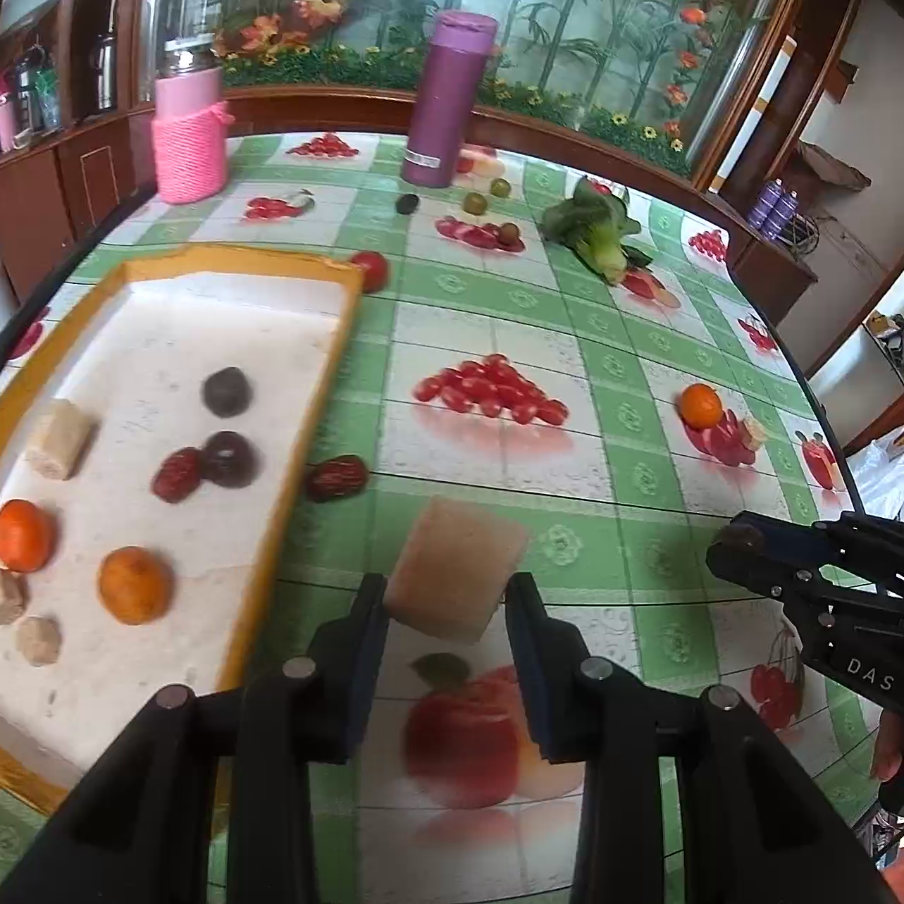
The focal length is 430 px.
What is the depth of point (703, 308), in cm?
41.6
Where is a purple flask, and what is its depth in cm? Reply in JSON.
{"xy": [437, 103], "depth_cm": 32.5}
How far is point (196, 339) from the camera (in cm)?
22.8
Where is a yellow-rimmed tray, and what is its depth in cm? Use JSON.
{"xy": [132, 351], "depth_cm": 21.2}
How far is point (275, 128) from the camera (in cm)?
83.8
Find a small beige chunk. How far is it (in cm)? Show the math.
Pixel: (461, 552)
Edge pixels: (402, 548), (502, 592)
Apparent span = √((502 - 402)² + (592 - 548)²) = 109 px
Physical span ≈ 2.7 cm
Distance from the camera = focal length · physical span / apparent span = 430 · 2.7 / 109 = 10.7 cm
